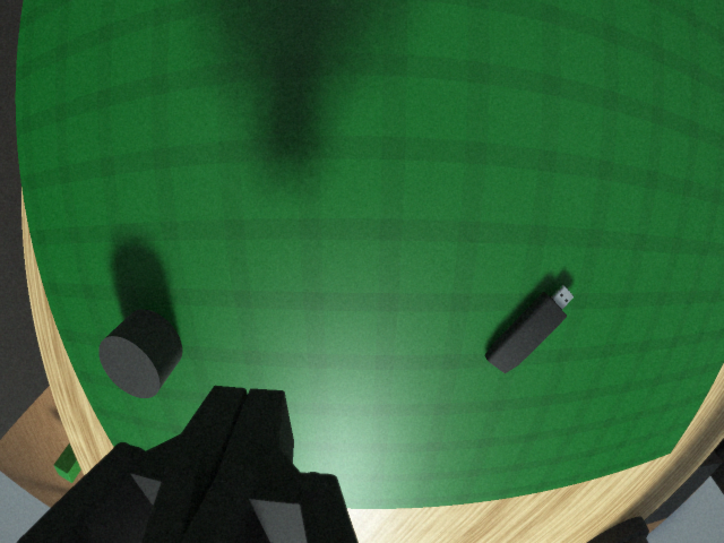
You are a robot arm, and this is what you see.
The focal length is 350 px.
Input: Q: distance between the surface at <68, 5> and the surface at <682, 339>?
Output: 13 inches
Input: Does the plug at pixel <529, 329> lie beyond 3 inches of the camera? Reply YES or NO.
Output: YES
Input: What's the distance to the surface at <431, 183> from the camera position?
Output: 4 inches
